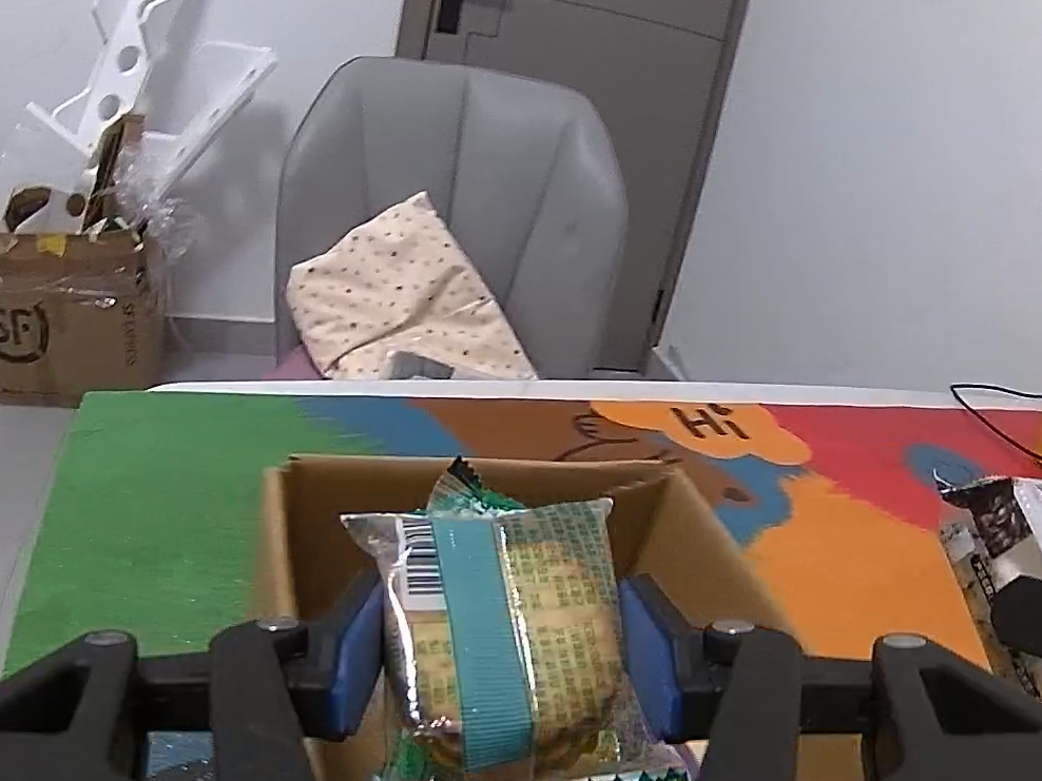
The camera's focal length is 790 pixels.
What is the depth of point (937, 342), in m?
1.27
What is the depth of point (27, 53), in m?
1.46
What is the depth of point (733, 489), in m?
0.50
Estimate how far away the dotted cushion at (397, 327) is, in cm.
106.9
